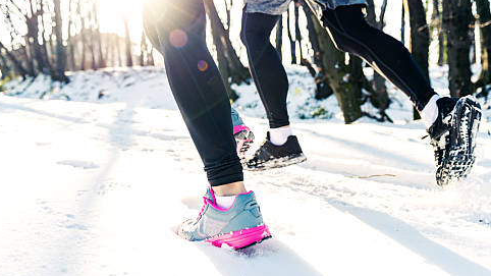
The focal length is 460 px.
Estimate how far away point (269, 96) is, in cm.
189.0
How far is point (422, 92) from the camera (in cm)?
160.4
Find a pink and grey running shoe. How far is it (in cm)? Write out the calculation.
Pixel: (227, 223)
Endpoints: (179, 227), (263, 221)
Apparent size = √((263 − 179)² + (227 − 221)²) = 84 px
Physical size ≈ 21.7 cm
Distance = focal length × physical size / apparent size = 460 × 21.7 / 84 = 118.8 cm
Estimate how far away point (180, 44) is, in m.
1.238
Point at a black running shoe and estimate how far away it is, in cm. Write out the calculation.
Pixel: (454, 138)
Endpoints: (447, 183), (461, 98)
Apparent size = √((461 − 447)² + (183 − 98)²) = 86 px
Physical size ≈ 28.6 cm
Distance = focal length × physical size / apparent size = 460 × 28.6 / 86 = 153.0 cm
